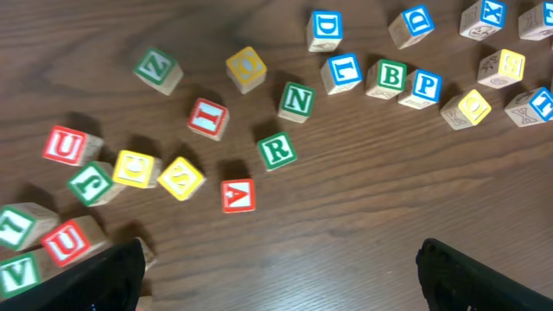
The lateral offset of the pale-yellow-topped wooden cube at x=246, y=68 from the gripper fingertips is 0.030 m to the left.
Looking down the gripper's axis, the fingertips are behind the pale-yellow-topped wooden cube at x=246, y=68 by 0.209 m.
